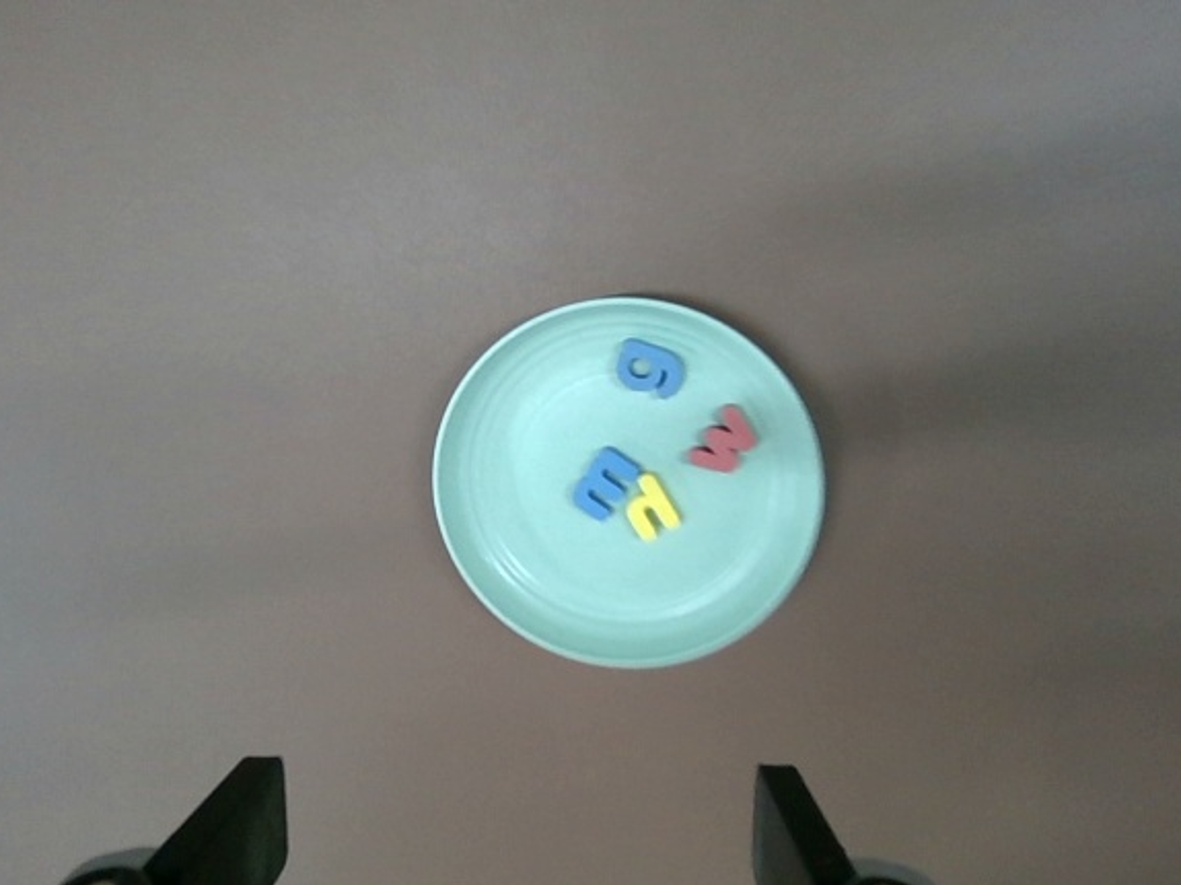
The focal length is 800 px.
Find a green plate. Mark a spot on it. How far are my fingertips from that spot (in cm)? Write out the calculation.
Where the fingertips would meet: at (522, 804), depth ≈ 16.4 cm
Green plate: at (599, 595), depth ≈ 45.0 cm
Ahead = object depth − fingertip depth = 45.0 − 16.4 = 28.6 cm
Right of the fingertips ≈ 2.6 cm
Down from the fingertips ≈ -1.0 cm
Straight-line distance = √(ahead² + right² + down²) = √(28.6² + 2.6² + (-1.0)²) = 28.7 cm
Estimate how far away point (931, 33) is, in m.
0.34
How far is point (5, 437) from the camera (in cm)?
47.7
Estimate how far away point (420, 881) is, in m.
0.55
